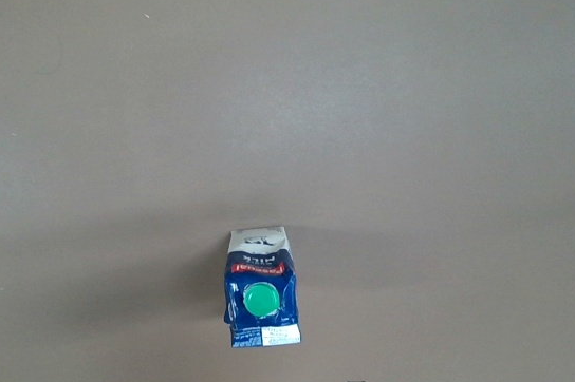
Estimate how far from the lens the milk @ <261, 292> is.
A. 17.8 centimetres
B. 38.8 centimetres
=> B.
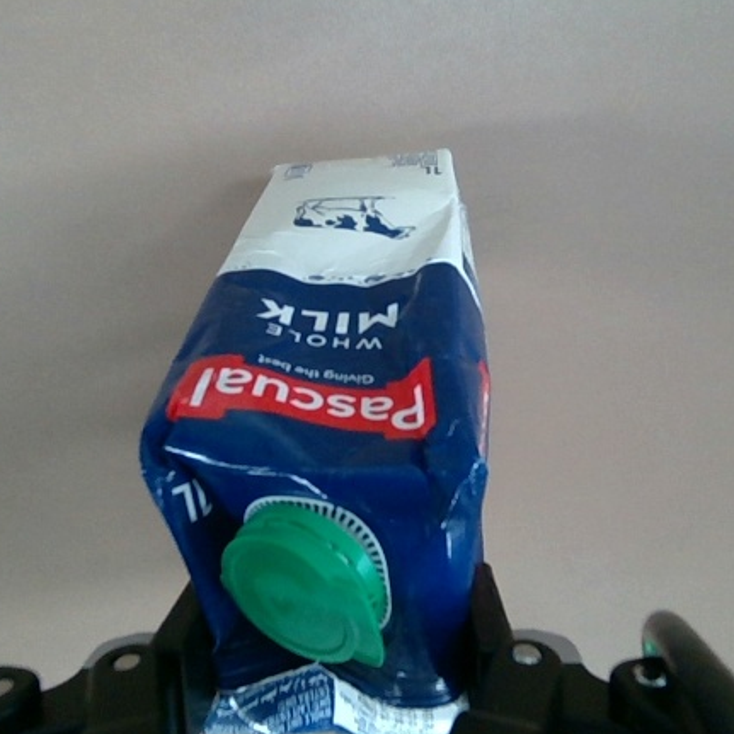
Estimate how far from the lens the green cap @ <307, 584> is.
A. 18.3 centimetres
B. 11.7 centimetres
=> B.
